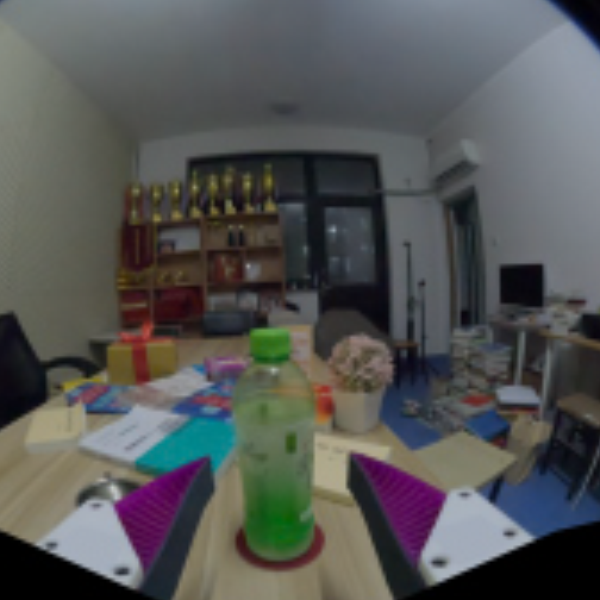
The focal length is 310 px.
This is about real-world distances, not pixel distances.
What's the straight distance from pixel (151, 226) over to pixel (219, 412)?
3.1 meters.
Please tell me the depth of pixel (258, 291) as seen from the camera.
3.3 meters.
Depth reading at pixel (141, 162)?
3.2 meters.
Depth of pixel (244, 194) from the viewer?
3.2 meters.
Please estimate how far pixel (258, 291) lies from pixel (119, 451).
3.0 meters.
